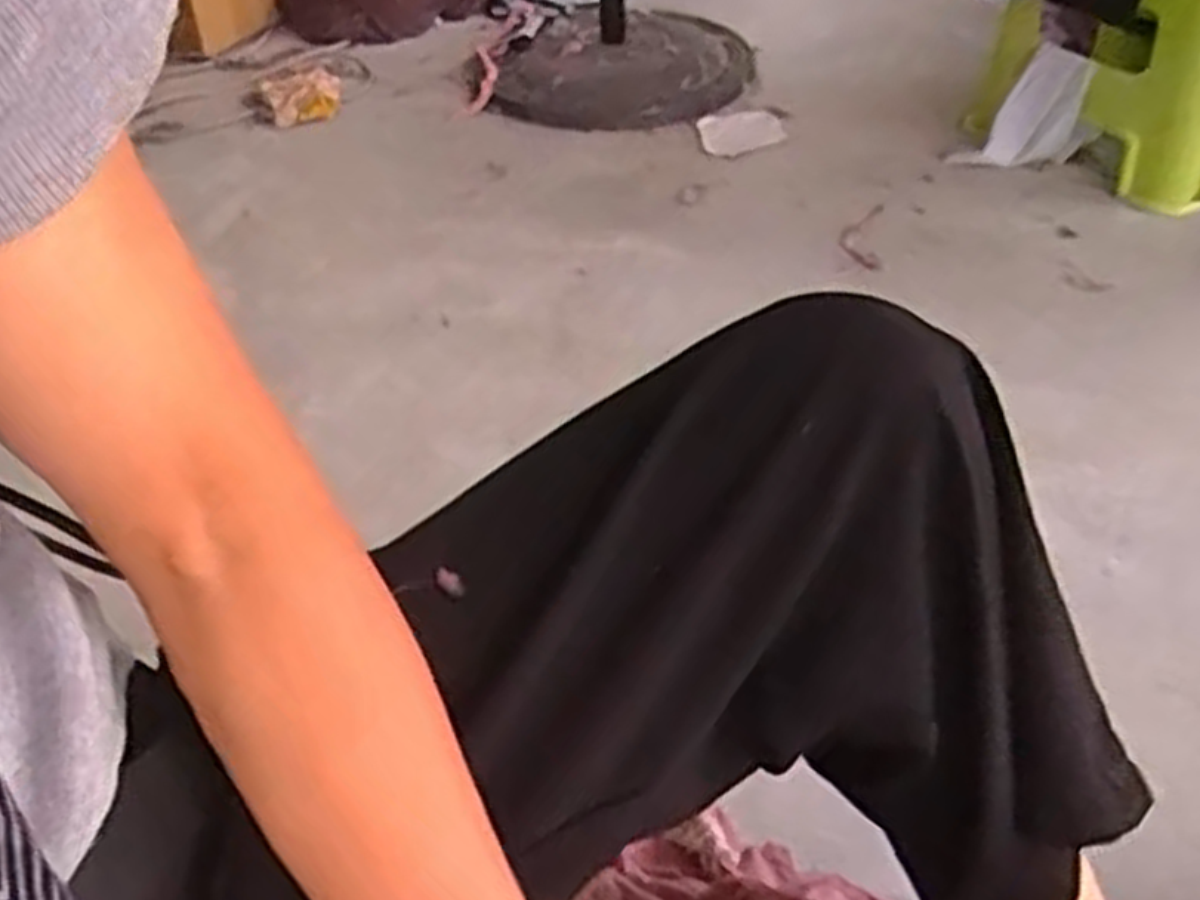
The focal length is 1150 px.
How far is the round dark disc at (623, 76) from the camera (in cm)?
166.2
